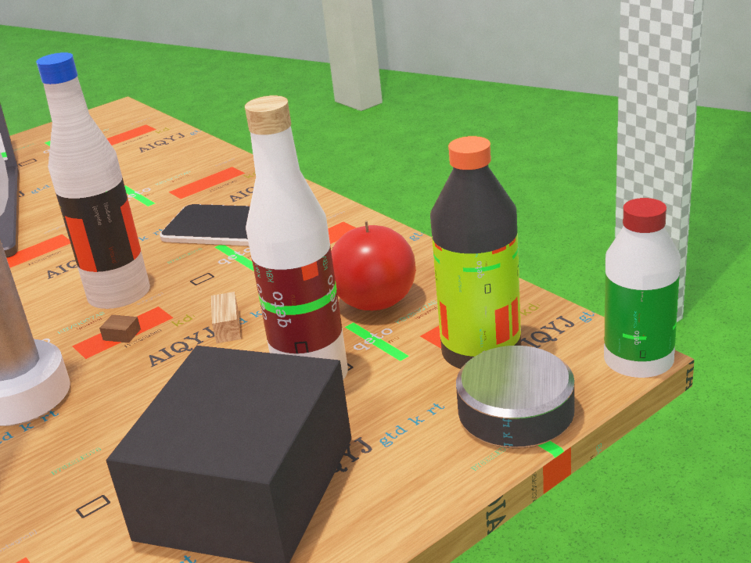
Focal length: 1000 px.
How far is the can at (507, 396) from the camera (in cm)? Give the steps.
Physical size ≈ 8.2 cm
Edges: (457, 396), (574, 396)
Size in the image = 574 − 457 = 117 px
Distance from the camera = focal length × physical size / size in the image = 1000 × 8.2 / 117 = 70.1 cm
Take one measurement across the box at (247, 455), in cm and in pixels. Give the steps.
Physical size ≈ 15.1 cm
Edges: (120, 443), (337, 465)
Size in the image = √((337 − 120)² + (465 − 443)²) = 218 px
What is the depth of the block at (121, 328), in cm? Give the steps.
Physical size ≈ 3.4 cm
Edges: (100, 326), (139, 330)
Size in the image = √((139 − 100)² + (330 − 326)²) = 39 px
Distance from the camera = focal length × physical size / size in the image = 1000 × 3.4 / 39 = 87.2 cm
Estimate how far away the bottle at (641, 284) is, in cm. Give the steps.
Physical size ≈ 13.8 cm
Edges: (639, 377), (644, 198)
Size in the image = √((644 − 639)² + (377 − 198)²) = 179 px
Distance from the camera = focal length × physical size / size in the image = 1000 × 13.8 / 179 = 77.1 cm
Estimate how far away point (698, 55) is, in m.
1.832
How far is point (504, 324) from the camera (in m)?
0.769
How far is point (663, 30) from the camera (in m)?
1.840
